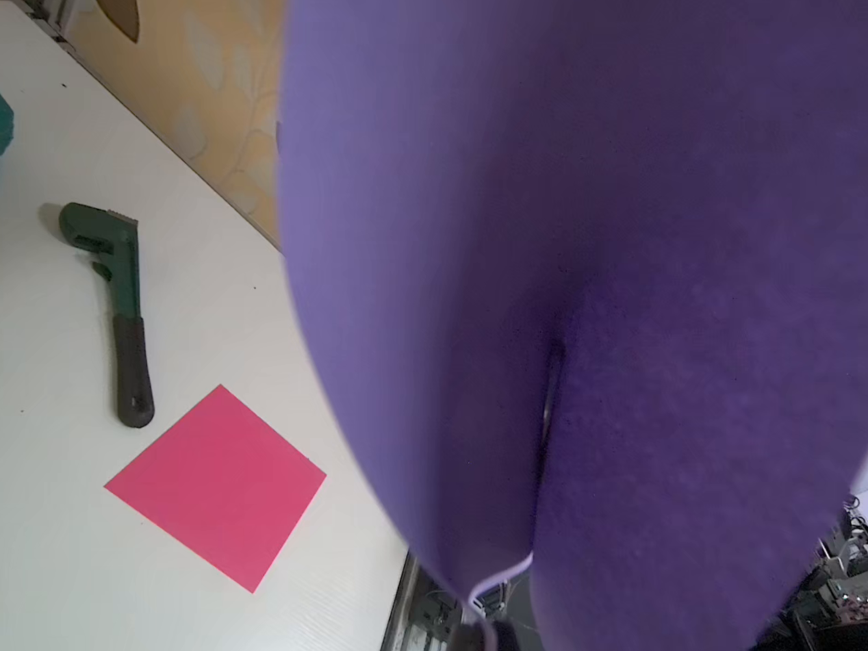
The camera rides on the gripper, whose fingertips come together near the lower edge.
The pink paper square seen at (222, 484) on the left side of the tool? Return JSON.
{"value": true}

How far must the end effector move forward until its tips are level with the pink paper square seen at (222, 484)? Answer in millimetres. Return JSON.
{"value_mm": 287}

